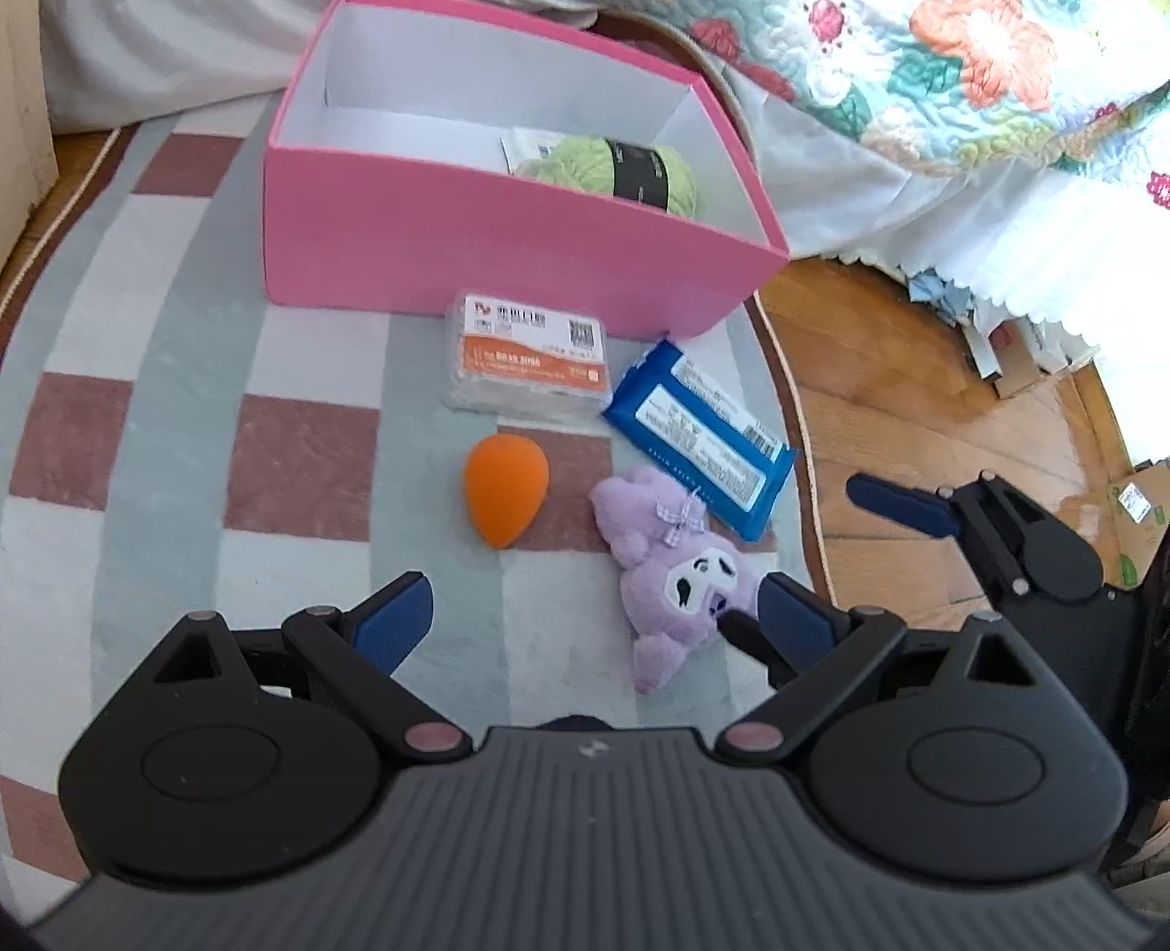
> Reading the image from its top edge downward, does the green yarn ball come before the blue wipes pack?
Yes
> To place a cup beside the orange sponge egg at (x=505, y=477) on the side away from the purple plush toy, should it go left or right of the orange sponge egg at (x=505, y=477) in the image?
Left
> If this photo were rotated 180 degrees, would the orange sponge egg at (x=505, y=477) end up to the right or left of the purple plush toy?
Right
